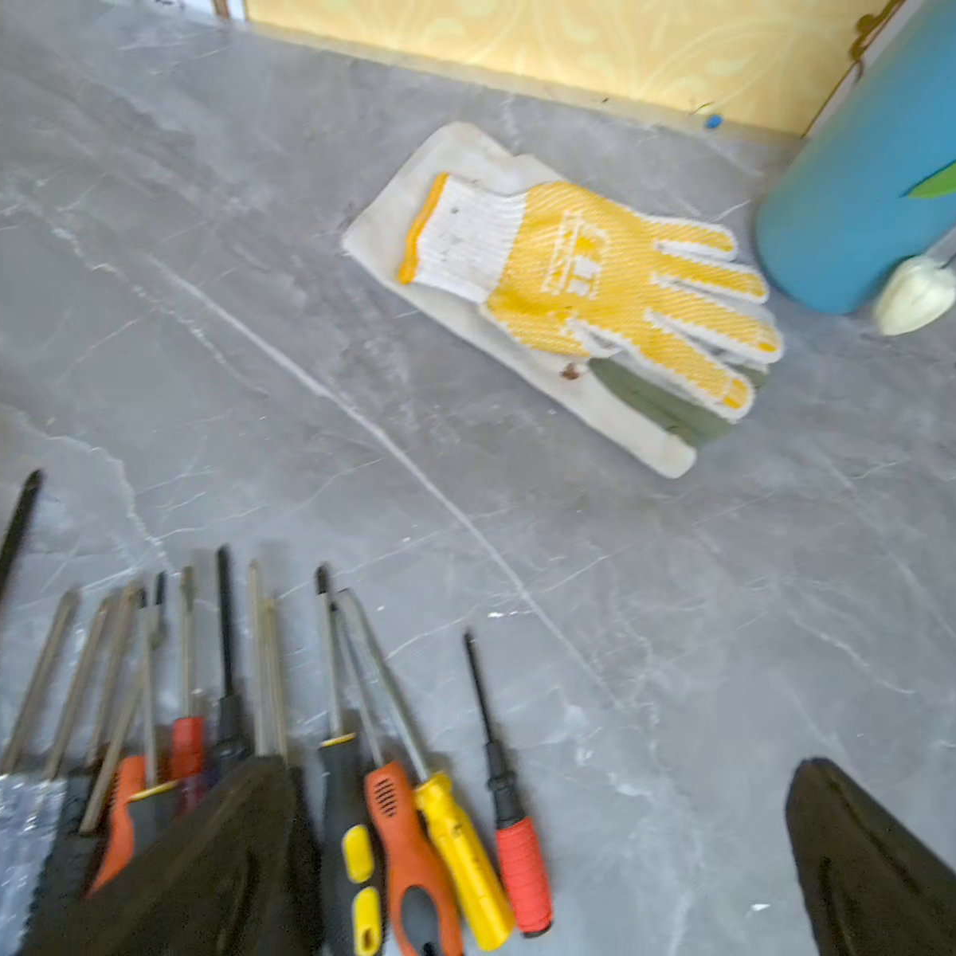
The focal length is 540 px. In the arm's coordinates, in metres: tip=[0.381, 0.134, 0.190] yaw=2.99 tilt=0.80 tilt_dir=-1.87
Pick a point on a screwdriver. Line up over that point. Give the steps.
Screwdriver: pixel (521, 858)
Spot straight below the gripper: (471, 713)
Error right in the picture ~ 0.024 m
Error up in the picture ~ -0.056 m
Picture right, in the arm's axes = (cos(yaw), sin(yaw)) = (cos(2.99), sin(2.99)) = (-0.989, 0.151)
Picture up, in the arm's axes = (-sin(yaw), cos(yaw)) = (-0.151, -0.989)
Move = error right * picture right + error up * picture up = 0.024 * (-0.989, 0.151) + (-0.056) * (-0.151, -0.989) = (-0.015, 0.059) m
Target = tip + move = (0.381, 0.134) + (-0.015, 0.059) = (0.366, 0.193) m
Length of the move = sqrt((-0.015)**2 + 0.059**2) = 0.061 m
Lined up before the move (within 0.02 m)? 0.061 >= 0.02, so no
